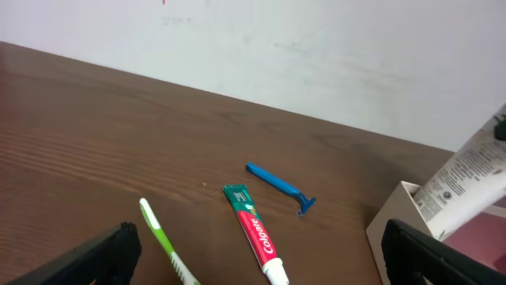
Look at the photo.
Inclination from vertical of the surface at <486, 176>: 1 degree
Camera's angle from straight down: 59 degrees
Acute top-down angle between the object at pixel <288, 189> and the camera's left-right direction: 31 degrees
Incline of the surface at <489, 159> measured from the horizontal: 85 degrees
